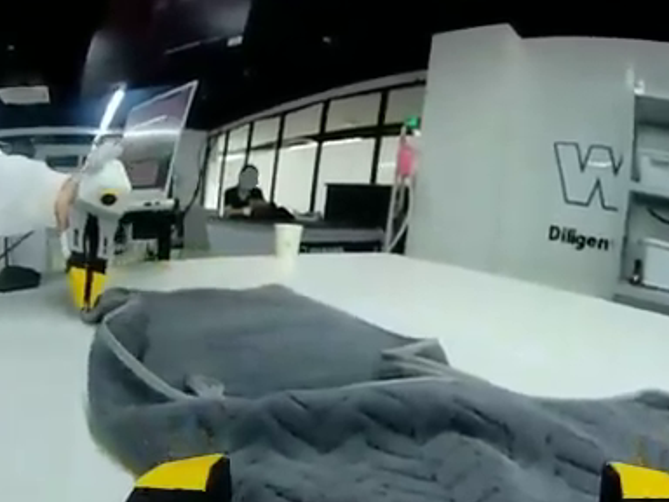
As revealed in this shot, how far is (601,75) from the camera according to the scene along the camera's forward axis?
1.966 meters

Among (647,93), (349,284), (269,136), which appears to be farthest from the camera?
(269,136)

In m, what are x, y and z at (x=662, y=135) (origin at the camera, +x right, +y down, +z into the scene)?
(2.081, -0.886, 1.630)

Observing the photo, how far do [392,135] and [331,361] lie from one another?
4065mm

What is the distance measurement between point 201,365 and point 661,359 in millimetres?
535

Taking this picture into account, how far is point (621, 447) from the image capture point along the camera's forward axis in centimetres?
15.3

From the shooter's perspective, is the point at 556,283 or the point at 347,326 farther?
the point at 556,283

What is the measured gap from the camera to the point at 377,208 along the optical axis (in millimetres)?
3987

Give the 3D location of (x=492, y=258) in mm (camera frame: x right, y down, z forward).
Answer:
(1181, 42, 2601)

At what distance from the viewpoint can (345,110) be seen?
15.054 feet

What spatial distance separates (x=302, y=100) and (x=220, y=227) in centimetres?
298.5

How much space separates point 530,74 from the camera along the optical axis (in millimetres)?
2361

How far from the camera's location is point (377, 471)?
139 millimetres

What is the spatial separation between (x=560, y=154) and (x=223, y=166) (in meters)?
6.026

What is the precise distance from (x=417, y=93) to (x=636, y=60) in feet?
7.898

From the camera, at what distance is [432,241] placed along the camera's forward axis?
9.519ft

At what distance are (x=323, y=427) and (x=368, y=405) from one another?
1.01 inches

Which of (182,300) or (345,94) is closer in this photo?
(182,300)

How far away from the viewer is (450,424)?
162 millimetres

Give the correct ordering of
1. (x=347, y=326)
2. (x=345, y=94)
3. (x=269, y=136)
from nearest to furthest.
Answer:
(x=347, y=326) → (x=345, y=94) → (x=269, y=136)

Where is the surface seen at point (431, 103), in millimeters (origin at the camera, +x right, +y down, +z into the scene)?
(760, -1266, 2871)

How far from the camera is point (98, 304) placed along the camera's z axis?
0.379 m

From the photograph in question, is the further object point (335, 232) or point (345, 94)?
point (345, 94)
